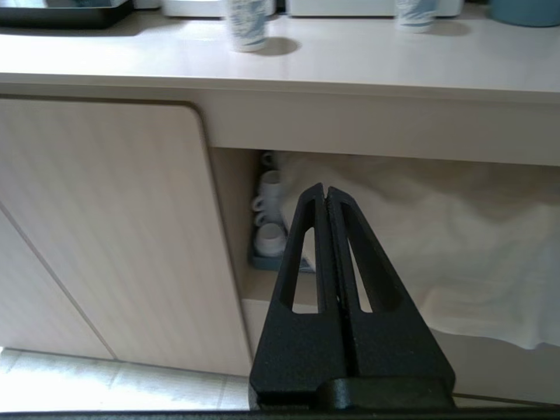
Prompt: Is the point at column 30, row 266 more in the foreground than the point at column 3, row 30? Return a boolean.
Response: false

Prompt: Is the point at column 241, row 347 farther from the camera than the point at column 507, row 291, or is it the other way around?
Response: the point at column 241, row 347

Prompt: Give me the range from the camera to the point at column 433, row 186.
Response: roughly 29 inches

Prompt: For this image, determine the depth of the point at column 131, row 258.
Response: roughly 29 inches

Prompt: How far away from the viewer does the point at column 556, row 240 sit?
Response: roughly 27 inches

